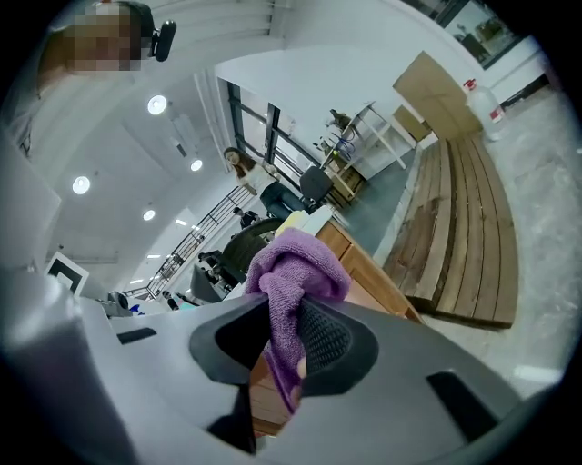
Say whether the cloth seen at (292,278) is located less than 20 cm from the camera that shot this. (yes/no)
Answer: yes
camera to the surface at (301,105) distance pls
(Unit: cm) Roughly is fine. Tell me briefly.
Answer: Approximately 203 cm.
What's the z-distance of the surface at (334,173) from the camera? (Unit: cm) Roughly is fine. Tell me briefly.
Answer: Looks like 214 cm.
the depth at the surface at (380,216)? (Unit: cm) Roughly is fine. Answer in a sentence.
Answer: The depth is 100 cm.
What's the distance from my viewpoint to the surface at (233,218)? (Unit: cm) Roughly is fine. Answer in a sentence.
Answer: The camera is 608 cm from the surface at (233,218).
Looking at this photo, what's the depth of the surface at (218,155)? (Unit: cm) Roughly is fine. Tell me briefly.
Answer: Maybe 565 cm.
Depth estimate for the surface at (161,260), please. (Unit: cm) Roughly is fine. Answer in a sentence.
Answer: The depth is 511 cm.
